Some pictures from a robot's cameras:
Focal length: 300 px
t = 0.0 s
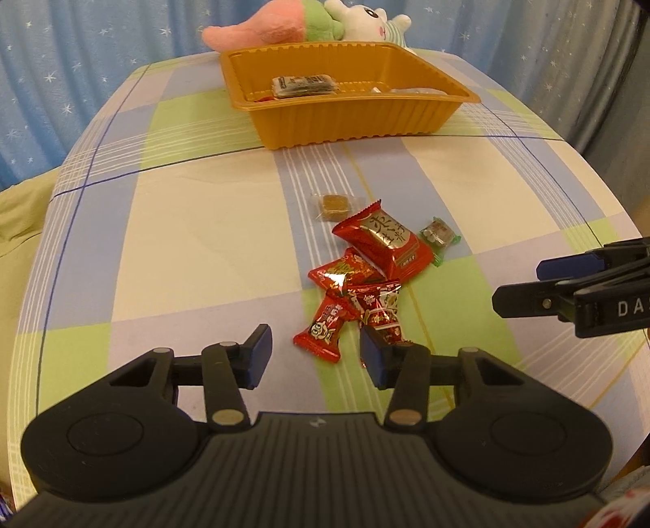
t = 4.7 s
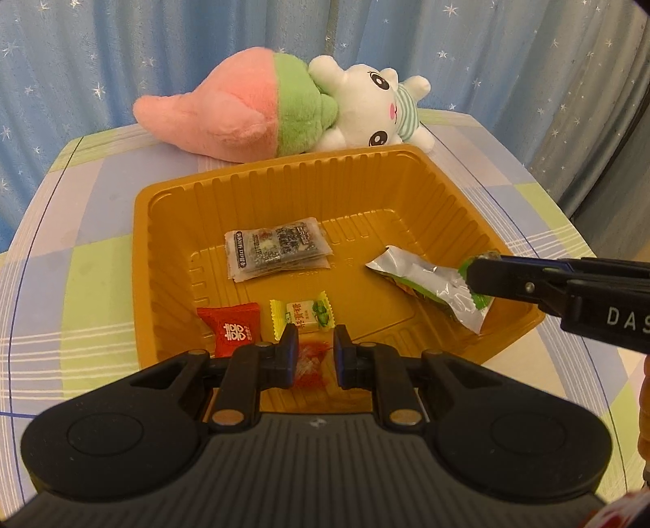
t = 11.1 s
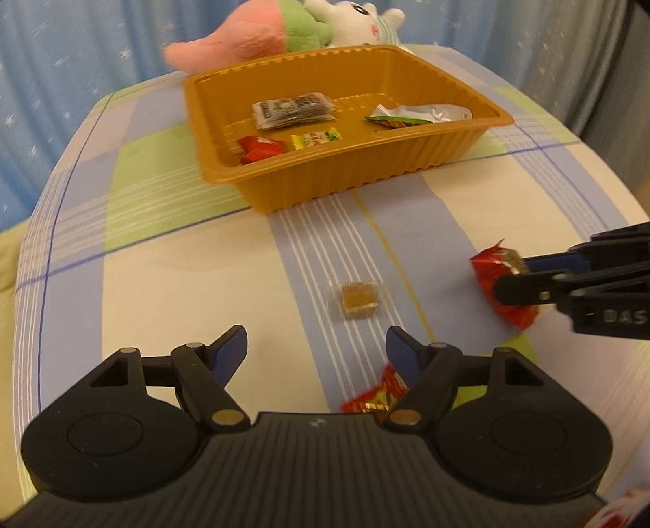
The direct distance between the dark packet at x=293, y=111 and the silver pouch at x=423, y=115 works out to 13.3 centimetres.
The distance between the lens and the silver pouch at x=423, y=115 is 26.9 centimetres.
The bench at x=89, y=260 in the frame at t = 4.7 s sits 24.1 centimetres from the camera.
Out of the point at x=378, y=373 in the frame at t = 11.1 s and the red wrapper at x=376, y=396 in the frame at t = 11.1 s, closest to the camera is the red wrapper at x=376, y=396 in the frame at t = 11.1 s.
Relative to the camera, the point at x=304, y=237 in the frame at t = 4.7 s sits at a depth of 25.5 centimetres.
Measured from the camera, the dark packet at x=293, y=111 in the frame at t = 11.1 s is 28.7 centimetres away.
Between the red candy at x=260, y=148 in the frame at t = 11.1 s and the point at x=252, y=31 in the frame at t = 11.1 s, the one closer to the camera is the red candy at x=260, y=148 in the frame at t = 11.1 s.
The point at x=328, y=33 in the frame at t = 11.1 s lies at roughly 34.9 centimetres from the camera.
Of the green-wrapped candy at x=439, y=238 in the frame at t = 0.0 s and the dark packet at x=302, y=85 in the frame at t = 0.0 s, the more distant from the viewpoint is the dark packet.
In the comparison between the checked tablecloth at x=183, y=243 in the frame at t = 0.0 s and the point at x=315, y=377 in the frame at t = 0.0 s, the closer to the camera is the point at x=315, y=377 in the frame at t = 0.0 s.
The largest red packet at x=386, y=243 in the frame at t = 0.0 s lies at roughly 20.1 centimetres from the camera.
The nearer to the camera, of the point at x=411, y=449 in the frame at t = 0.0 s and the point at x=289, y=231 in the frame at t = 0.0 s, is the point at x=411, y=449 in the frame at t = 0.0 s.
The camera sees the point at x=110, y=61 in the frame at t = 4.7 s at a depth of 33.4 centimetres.
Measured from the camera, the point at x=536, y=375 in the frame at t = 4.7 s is 22.0 centimetres away.
